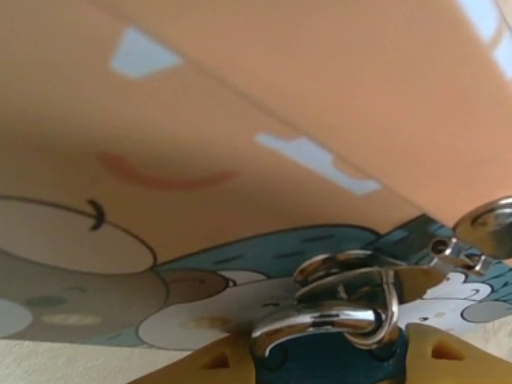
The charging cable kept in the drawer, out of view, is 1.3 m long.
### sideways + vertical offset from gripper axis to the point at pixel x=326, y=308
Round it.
0 centimetres left and 2 centimetres up to line up with the point at pixel x=326, y=308.

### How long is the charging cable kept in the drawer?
The charging cable is 1.3 m long.

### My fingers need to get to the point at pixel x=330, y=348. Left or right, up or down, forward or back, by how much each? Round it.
It's 0 centimetres right, 1 centimetre up and 1 centimetre back.

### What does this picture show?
A close-up of a peach-coloured surface printed with cartoon figures, with curved silver metal pieces in front of it and yellow gripper fingers around a dark teal object at the bottom.

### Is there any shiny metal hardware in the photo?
Yes, there is.

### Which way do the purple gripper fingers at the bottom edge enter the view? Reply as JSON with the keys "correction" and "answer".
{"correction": "The gripper fingers are yellow, not purple.", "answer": "They enter from the bottom of the photo."}

